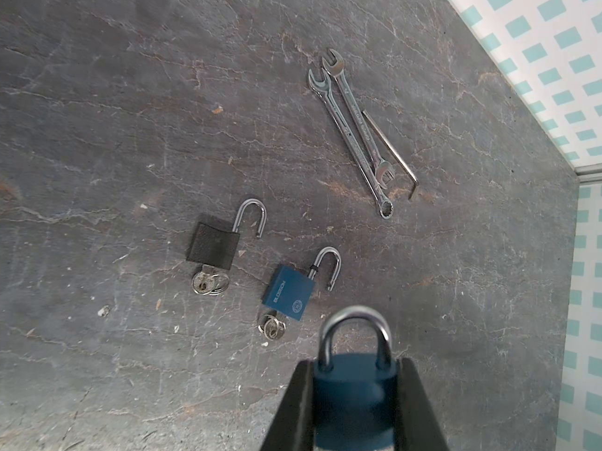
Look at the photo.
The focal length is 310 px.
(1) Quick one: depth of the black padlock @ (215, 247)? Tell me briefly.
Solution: Roughly 25 cm.
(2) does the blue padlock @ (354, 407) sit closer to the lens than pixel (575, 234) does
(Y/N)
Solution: Y
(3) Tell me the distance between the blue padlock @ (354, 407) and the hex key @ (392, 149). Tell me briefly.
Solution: Looks like 31 cm.
